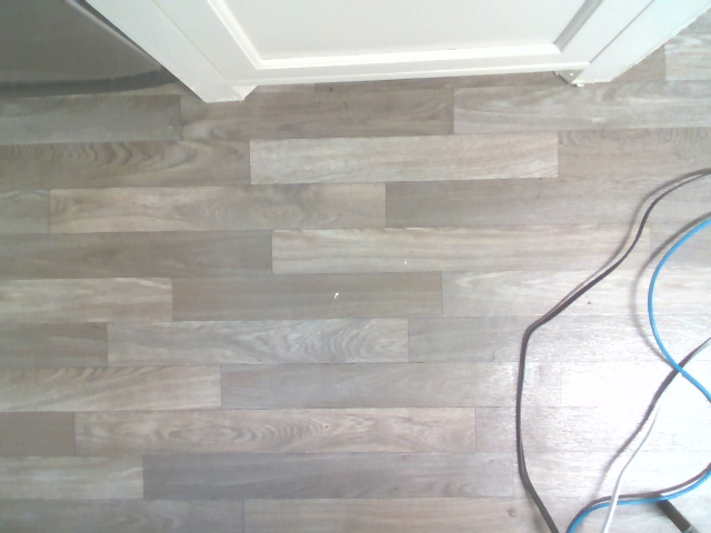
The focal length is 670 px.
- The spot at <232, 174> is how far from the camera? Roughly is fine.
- 98 cm
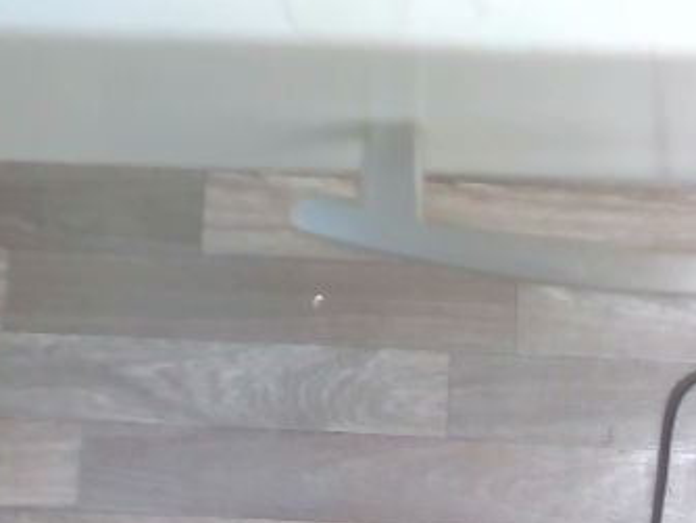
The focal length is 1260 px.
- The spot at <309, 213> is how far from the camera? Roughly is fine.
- 21 cm
